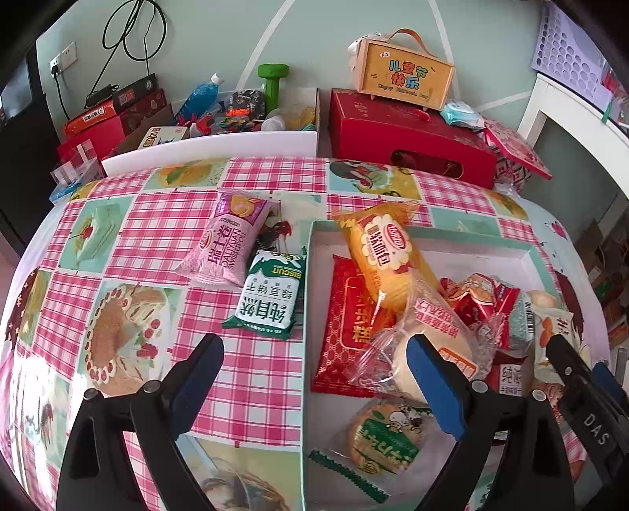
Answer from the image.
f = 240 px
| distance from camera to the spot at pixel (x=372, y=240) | 0.163 m |
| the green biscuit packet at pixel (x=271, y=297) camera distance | 0.172 m |
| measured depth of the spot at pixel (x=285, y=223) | 0.241 m |
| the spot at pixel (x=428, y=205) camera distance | 0.265 m |
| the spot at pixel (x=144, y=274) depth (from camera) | 0.202 m |
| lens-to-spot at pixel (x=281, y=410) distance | 0.149 m |
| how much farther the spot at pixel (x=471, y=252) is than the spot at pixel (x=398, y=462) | 0.119 m |
